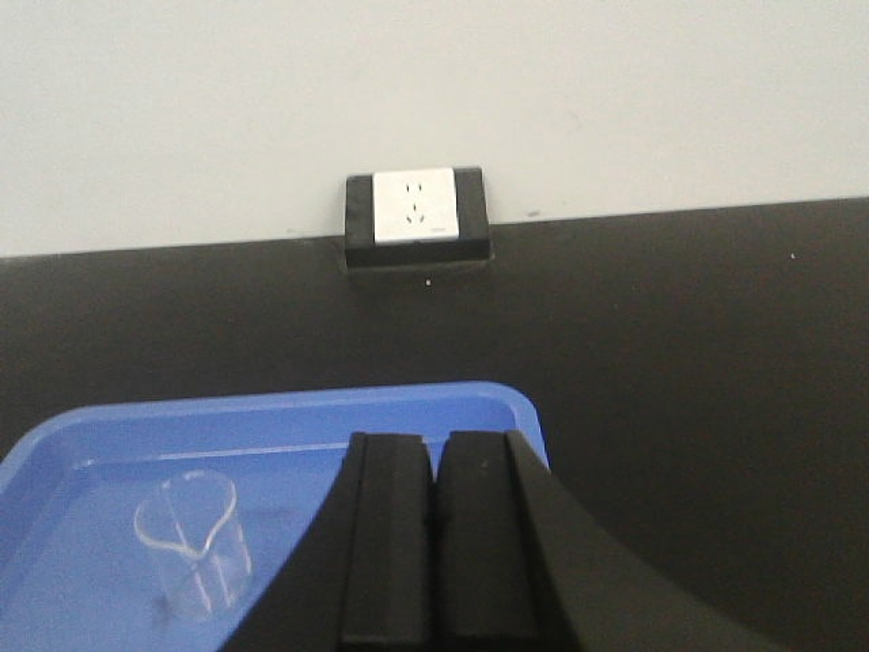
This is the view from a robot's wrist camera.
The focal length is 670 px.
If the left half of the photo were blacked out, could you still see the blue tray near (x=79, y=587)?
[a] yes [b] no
[b] no
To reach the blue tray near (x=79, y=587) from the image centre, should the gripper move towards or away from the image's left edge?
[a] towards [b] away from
[a] towards
